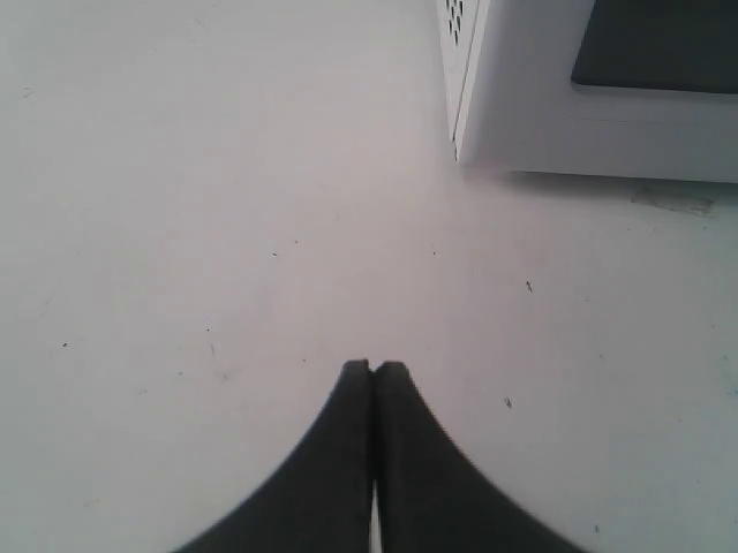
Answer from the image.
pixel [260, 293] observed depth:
30.1 centimeters
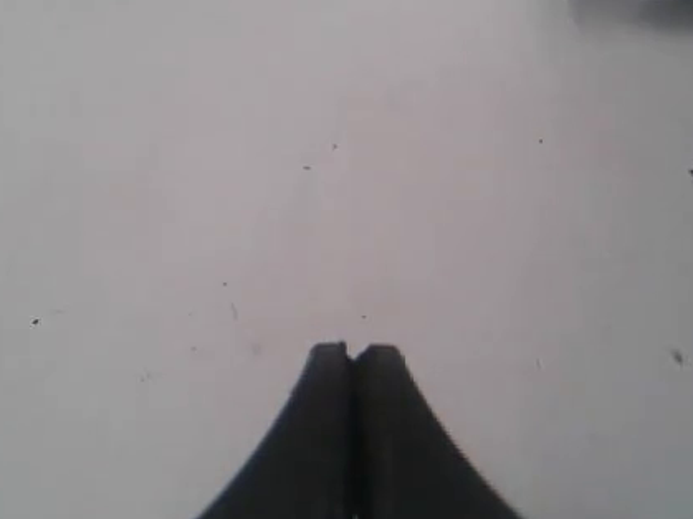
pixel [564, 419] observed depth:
24.3 centimeters
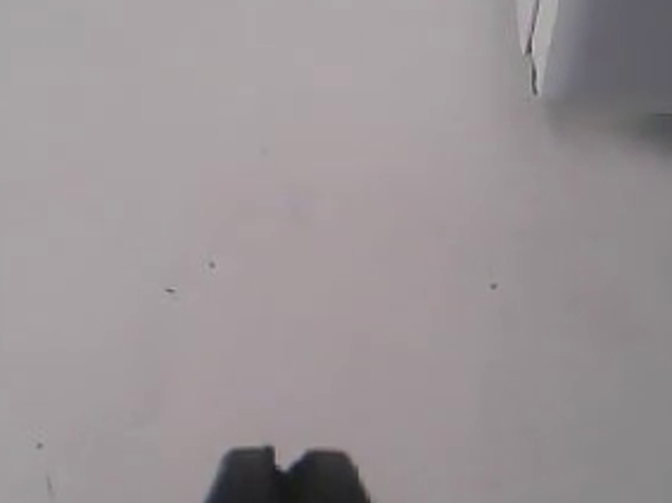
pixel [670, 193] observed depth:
36.7 centimeters
